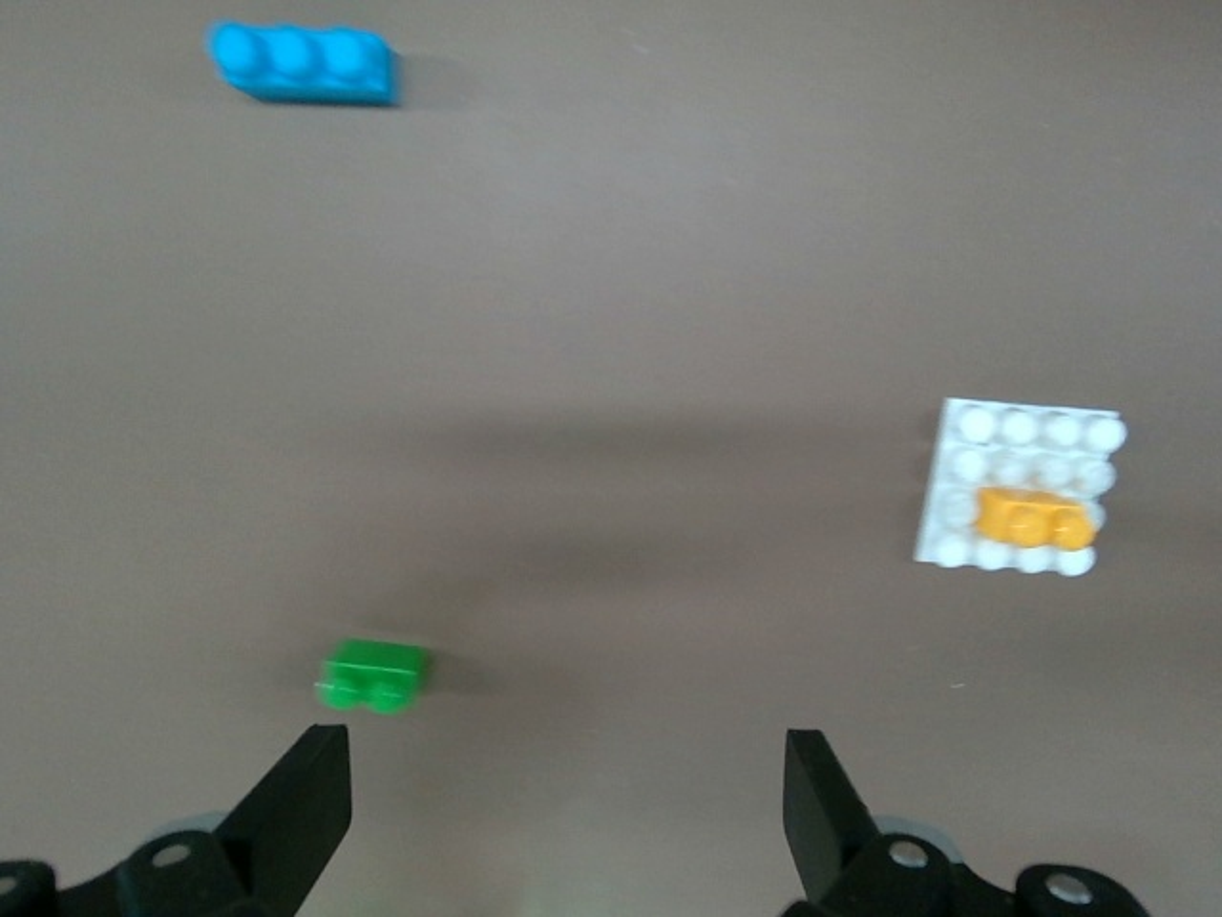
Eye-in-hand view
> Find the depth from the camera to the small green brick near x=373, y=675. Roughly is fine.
54cm
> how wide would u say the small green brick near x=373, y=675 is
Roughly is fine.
8cm
